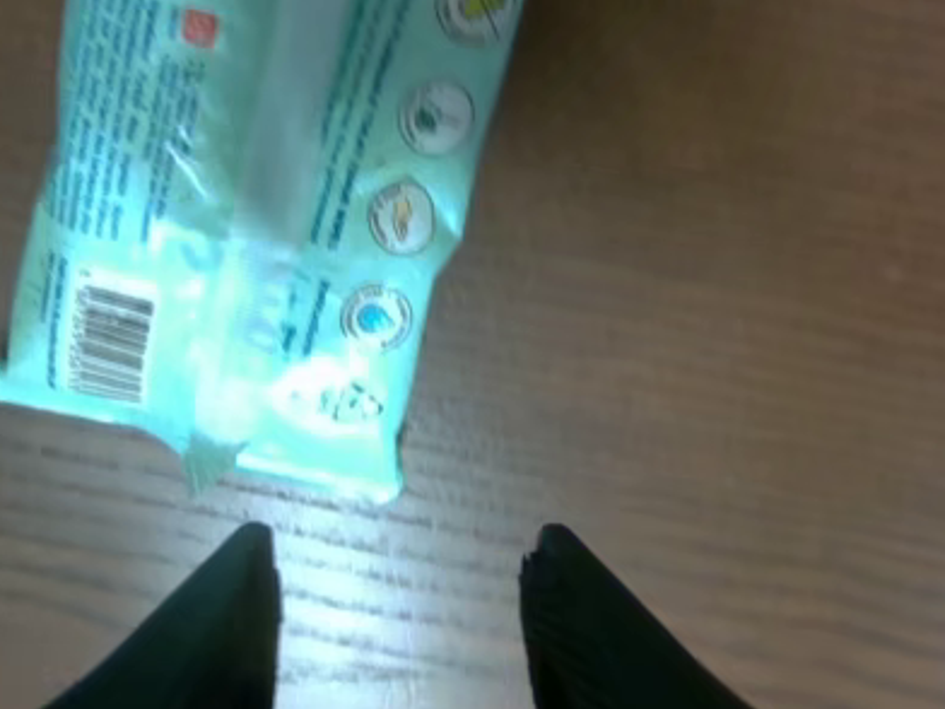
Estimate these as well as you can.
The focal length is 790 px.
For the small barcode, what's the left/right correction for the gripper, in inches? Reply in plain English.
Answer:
The side offset from the fingertips to the small barcode works out to 2.0 in left.
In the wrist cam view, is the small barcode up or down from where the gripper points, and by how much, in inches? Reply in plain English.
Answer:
In the tool frame, the small barcode's up/down displacement from the approach line is 0.1 in up.
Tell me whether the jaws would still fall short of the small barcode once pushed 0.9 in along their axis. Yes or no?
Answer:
yes
